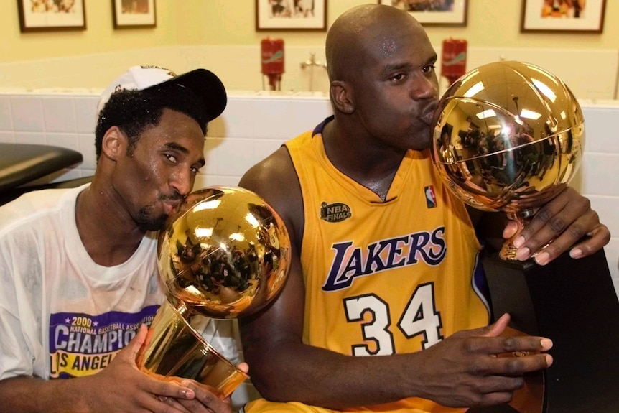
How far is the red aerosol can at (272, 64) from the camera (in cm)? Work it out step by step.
Edge pixels: (272, 38), (273, 90)
True size ≈ 20.6 cm
Apparent size = √((273 - 272)² + (90 - 38)²) = 52 px
Focal length ≈ 630 px
Distance = focal length × true size / apparent size = 630 × 20.6 / 52 = 249.6 cm
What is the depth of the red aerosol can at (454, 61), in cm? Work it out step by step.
Edge pixels: (452, 38), (450, 84)
True size ≈ 17.1 cm
Apparent size = √((452 - 450)² + (84 - 38)²) = 46 px
Distance = focal length × true size / apparent size = 630 × 17.1 / 46 = 234.2 cm
